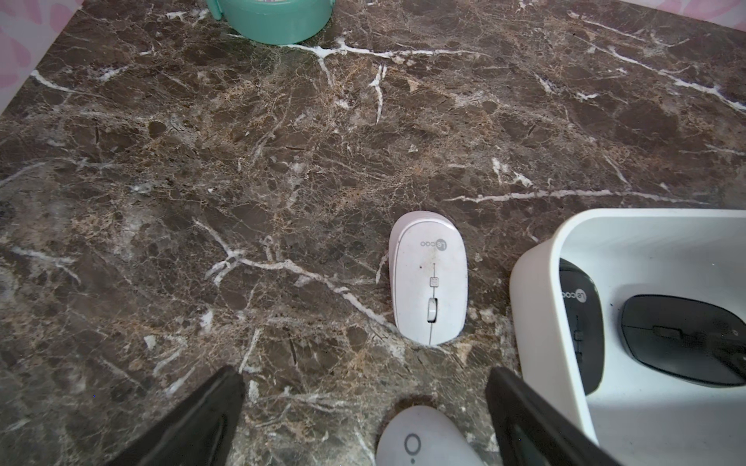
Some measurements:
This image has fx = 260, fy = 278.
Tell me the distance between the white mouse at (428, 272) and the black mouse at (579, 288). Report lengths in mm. It comes to 111 millimetres.
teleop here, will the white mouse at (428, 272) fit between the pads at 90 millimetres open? yes
